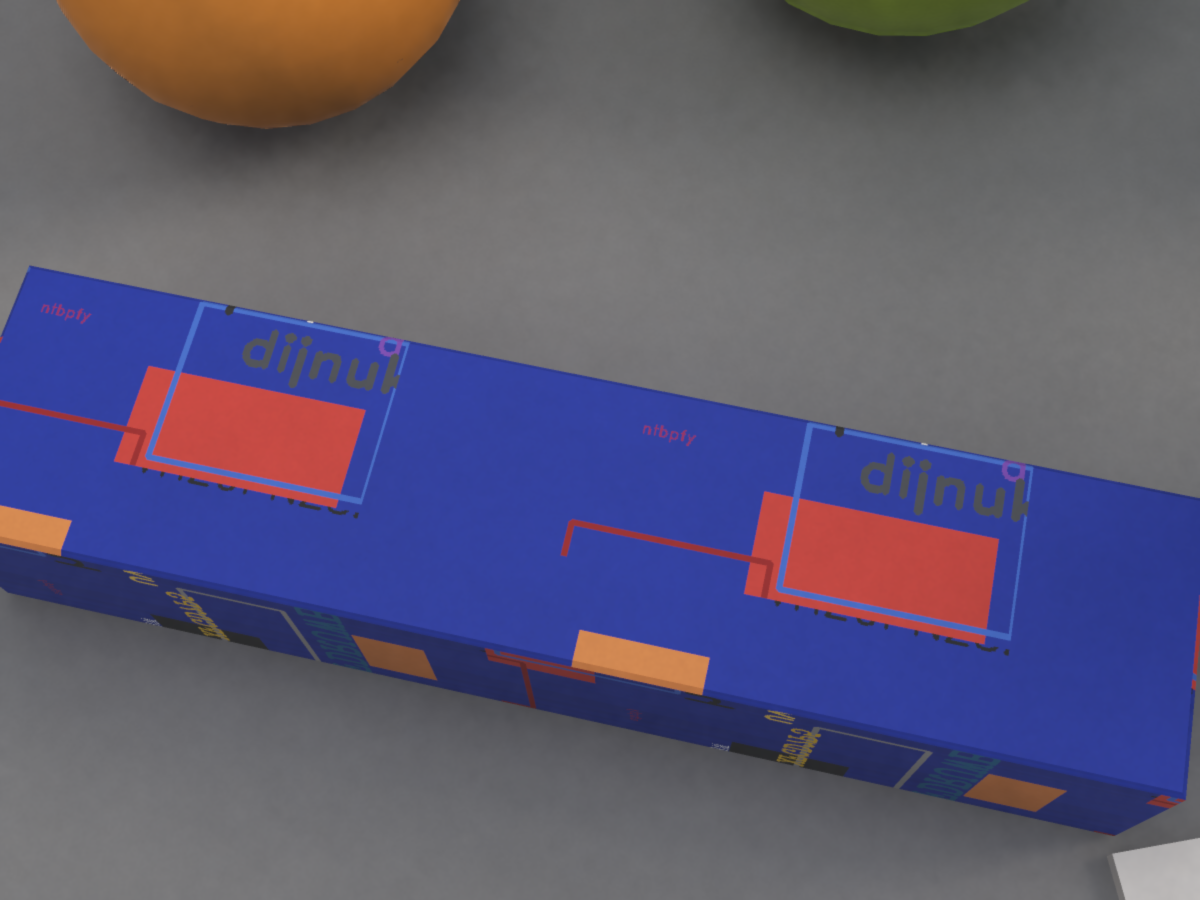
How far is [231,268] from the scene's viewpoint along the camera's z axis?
296 millimetres

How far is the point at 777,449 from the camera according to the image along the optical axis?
0.792ft

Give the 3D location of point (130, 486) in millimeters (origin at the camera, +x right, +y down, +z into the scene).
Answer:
(-72, 6, 241)

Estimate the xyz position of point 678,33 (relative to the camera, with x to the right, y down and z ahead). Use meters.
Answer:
(0.016, -0.083, 0.315)

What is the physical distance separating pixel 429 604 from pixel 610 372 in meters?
0.071

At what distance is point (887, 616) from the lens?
23.1 centimetres

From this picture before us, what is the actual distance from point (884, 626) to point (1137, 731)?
0.038 meters

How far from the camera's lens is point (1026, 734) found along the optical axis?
22.5 cm

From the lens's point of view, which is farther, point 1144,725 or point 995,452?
point 995,452

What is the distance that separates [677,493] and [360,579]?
0.049 metres

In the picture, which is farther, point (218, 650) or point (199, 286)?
point (199, 286)

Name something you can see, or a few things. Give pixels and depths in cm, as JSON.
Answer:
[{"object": "box", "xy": [603, 550], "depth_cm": 23.6}]

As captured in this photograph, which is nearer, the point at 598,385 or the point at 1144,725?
the point at 1144,725

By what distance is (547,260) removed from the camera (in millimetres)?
296

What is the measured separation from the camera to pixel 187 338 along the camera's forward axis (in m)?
0.250

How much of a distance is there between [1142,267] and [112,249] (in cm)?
19.3

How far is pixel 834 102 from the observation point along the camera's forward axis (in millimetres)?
308

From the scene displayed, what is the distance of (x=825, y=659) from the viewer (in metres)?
0.229
